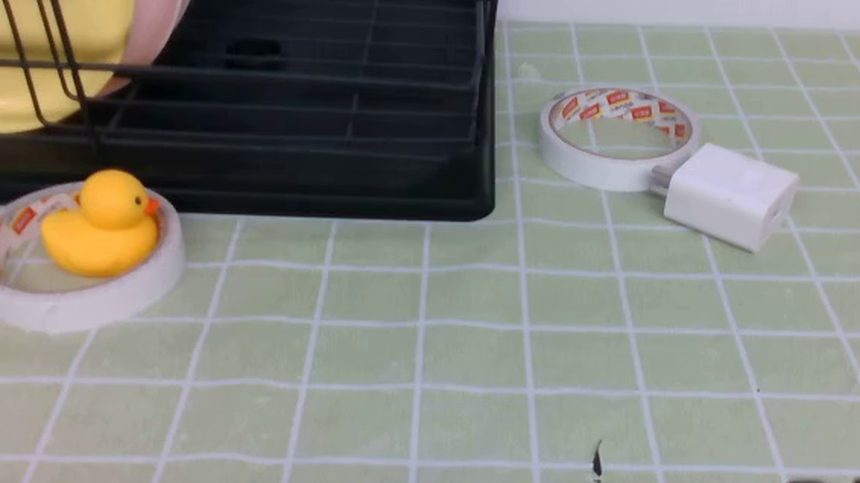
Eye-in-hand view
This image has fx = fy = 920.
- Give the depth of the white block at (731, 196) relative to the camera. Round it. Tell me briefly.
- Its depth is about 0.48 m.
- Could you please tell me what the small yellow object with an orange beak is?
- It is a yellow toy duck.
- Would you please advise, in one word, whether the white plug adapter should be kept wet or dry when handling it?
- Dry
- How wide is the white block at (731, 196), so I know how far to open the claw? Round it. Tell me briefly.
- Maybe 0.06 m.
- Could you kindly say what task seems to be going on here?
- Arranging small objects on a tabletop
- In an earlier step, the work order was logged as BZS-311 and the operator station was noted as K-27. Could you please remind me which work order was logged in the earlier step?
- The work order logged was BZS-311.
